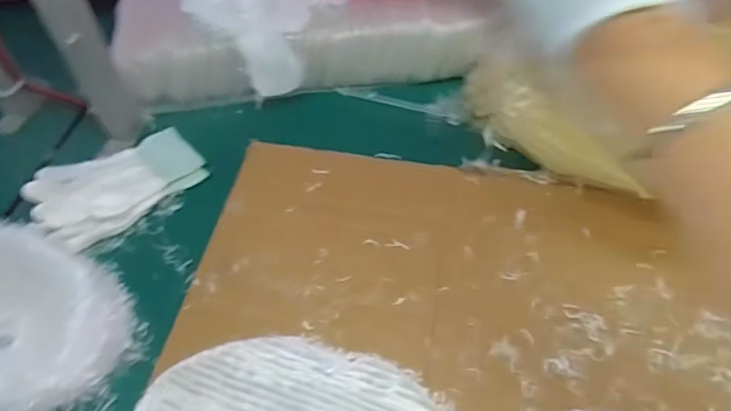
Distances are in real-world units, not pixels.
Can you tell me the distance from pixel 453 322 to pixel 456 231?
0.092m

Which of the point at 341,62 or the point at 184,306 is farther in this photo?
the point at 341,62

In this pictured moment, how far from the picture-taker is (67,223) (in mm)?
460

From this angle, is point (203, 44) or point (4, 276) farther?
point (203, 44)

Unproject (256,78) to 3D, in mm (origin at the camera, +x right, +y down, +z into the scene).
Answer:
(-114, -130, 551)

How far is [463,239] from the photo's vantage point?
48.3 centimetres

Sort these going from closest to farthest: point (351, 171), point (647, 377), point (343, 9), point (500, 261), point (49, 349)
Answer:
point (49, 349), point (647, 377), point (500, 261), point (351, 171), point (343, 9)

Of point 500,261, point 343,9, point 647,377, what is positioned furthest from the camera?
point 343,9

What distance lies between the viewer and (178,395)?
0.383 metres

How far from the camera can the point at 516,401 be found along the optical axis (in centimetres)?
38.5

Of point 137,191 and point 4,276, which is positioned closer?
point 4,276

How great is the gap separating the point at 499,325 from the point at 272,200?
23.4cm

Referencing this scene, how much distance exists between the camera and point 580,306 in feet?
1.441

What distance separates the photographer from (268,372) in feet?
1.297

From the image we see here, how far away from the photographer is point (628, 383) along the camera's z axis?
1.311ft

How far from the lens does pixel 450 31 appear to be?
23.18 inches

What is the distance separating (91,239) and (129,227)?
3.4 centimetres

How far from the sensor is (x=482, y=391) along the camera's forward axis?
39.2cm

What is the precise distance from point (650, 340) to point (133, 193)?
0.458 meters

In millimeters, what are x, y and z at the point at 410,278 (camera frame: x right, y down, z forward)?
(38, 63, 458)

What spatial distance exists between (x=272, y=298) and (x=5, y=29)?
0.410 m

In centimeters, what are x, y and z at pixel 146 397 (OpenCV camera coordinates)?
(-16.5, 14.5, 38.0)

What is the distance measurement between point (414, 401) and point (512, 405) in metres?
0.070
